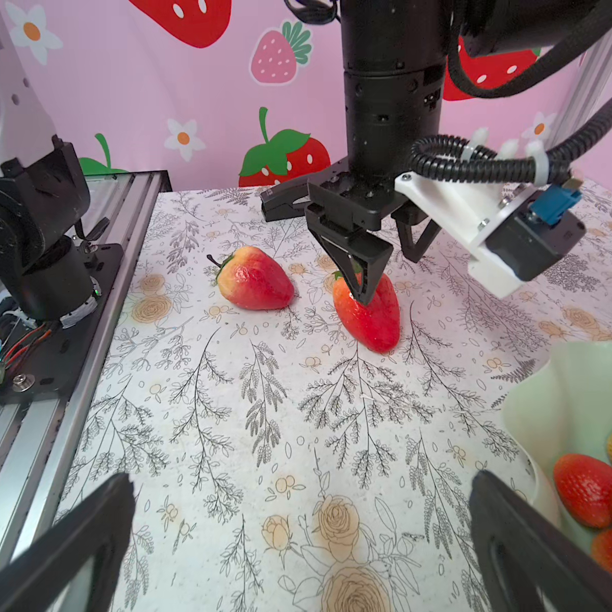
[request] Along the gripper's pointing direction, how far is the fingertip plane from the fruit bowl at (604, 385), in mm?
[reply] 122 mm
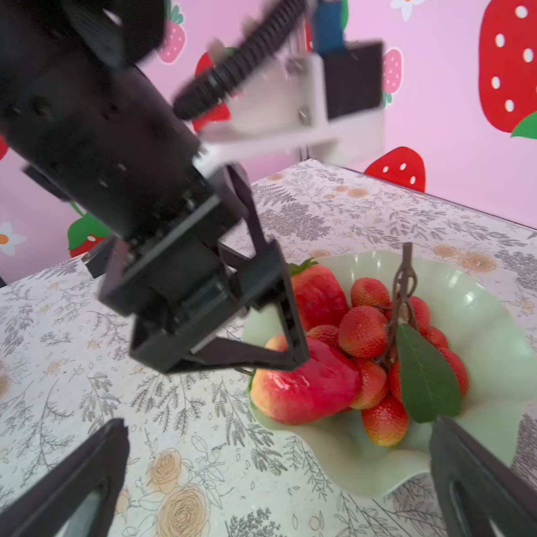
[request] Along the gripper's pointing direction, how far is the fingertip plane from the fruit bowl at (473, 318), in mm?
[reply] 163 mm
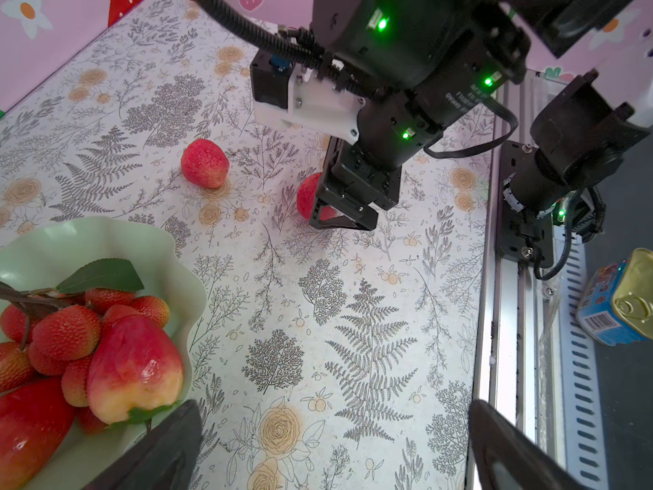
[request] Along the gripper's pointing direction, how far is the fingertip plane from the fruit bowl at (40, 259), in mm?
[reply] 170 mm
